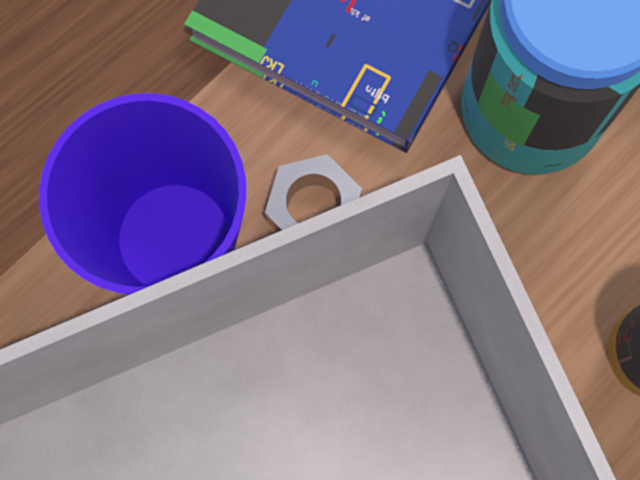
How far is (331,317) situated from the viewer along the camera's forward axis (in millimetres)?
496

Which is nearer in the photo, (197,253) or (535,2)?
(535,2)

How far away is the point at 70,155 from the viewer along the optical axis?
0.436 metres

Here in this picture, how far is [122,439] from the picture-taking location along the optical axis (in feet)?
1.595

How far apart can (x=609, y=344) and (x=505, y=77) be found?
0.464 ft

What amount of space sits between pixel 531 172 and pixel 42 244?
227 millimetres

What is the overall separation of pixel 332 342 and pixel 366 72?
0.406 ft

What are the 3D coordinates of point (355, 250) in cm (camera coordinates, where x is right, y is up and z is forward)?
(1.4, -0.4, 44.9)

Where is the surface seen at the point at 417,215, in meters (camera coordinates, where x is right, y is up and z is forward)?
(0.038, 0.010, 0.434)

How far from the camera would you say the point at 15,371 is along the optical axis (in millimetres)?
397

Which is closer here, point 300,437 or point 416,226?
point 416,226

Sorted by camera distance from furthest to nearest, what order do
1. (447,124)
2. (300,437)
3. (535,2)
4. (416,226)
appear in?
(447,124), (300,437), (416,226), (535,2)

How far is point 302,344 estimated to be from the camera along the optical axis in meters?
0.494

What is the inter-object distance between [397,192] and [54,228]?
0.134 meters

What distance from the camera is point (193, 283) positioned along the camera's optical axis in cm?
38.2

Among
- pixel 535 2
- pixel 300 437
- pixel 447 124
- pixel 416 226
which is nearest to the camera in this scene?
pixel 535 2

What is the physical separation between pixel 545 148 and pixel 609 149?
0.062 m

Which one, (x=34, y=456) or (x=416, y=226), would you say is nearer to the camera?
(x=416, y=226)

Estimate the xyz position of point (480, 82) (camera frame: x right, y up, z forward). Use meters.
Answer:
(0.066, 0.065, 0.457)

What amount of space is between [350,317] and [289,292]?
0.035 meters

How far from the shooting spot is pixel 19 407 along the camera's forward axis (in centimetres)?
46.7

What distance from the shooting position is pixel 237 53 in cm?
51.5

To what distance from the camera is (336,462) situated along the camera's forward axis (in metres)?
0.483
